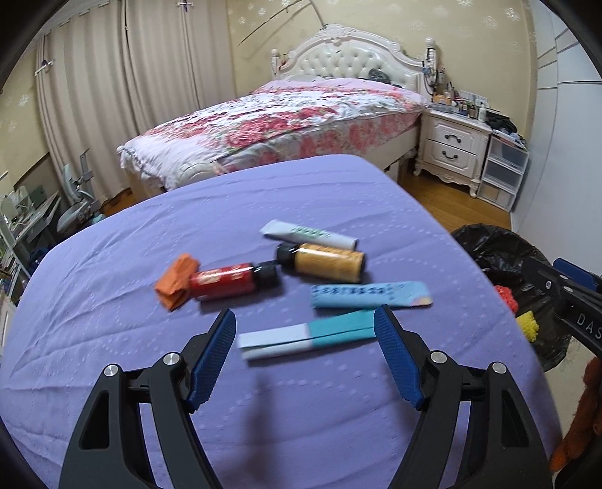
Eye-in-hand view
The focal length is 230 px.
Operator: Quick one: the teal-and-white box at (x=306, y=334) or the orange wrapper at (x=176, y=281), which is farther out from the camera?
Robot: The orange wrapper is deeper.
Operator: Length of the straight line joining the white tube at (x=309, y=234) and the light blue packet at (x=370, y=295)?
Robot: Close to 7.8 cm.
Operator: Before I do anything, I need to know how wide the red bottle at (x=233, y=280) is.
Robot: My estimate is 2.3 cm.
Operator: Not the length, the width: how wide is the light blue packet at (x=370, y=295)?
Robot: Something like 1.8 cm.
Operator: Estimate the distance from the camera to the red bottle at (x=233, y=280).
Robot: 16.4 cm or so.
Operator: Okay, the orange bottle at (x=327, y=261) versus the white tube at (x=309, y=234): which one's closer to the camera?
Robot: I'd say the orange bottle.
